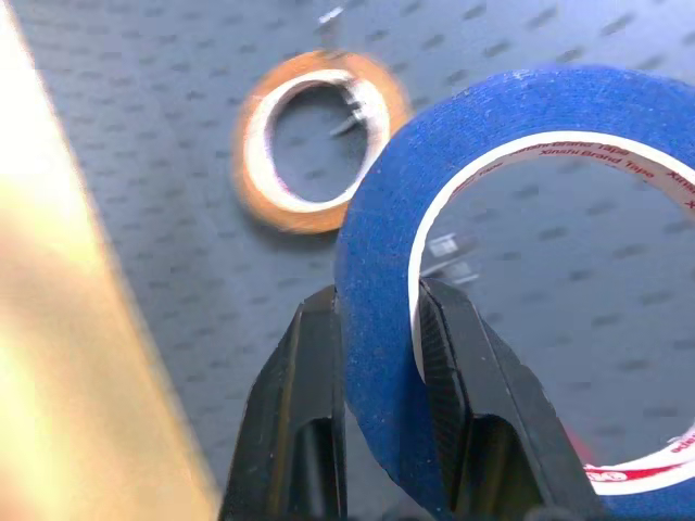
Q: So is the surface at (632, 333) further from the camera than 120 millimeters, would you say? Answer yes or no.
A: yes
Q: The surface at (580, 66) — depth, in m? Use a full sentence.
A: The surface at (580, 66) sits 0.097 meters from the camera.
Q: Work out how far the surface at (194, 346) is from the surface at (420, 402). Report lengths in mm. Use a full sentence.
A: The direct distance between the surface at (194, 346) and the surface at (420, 402) works out to 225 millimeters.
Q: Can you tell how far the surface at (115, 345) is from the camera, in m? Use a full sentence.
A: From where the picture was taken, the surface at (115, 345) is about 0.299 meters away.
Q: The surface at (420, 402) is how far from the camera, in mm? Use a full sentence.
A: The surface at (420, 402) appears at a camera distance of 89 millimeters.
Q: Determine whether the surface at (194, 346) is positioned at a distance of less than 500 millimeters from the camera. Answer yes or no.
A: yes
